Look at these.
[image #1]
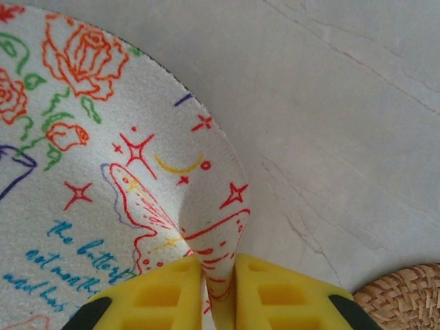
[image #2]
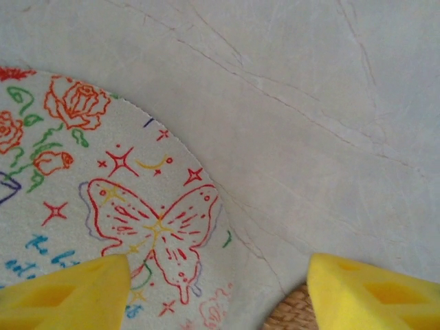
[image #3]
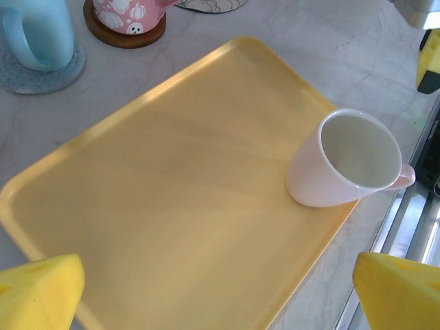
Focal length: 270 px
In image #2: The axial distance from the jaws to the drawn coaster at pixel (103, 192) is 21 millimeters.
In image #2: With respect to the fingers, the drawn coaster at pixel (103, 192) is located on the left.
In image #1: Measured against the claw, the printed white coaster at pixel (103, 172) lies left.
